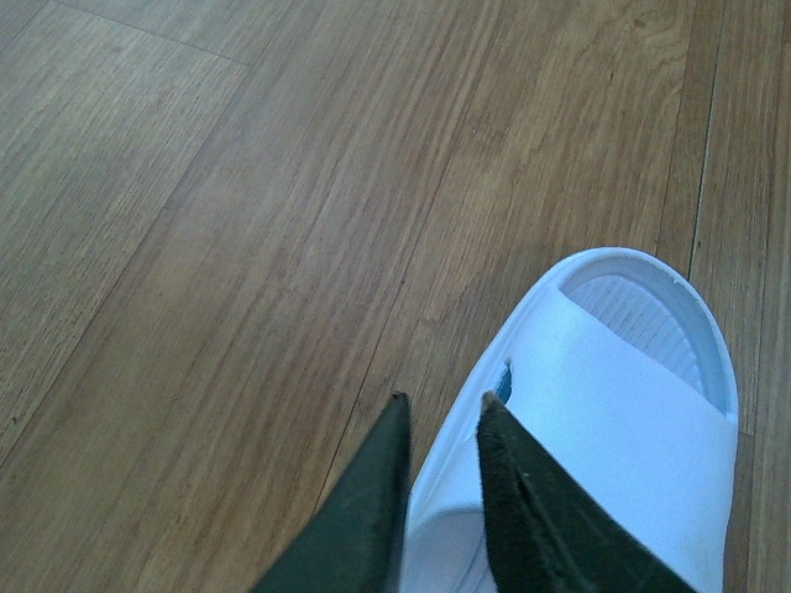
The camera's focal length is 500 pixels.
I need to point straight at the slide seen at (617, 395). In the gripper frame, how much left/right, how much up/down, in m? The gripper should go 0.060 m to the right and 0.032 m down.
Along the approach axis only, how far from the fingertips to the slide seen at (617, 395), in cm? About 3.9 cm, forward only.
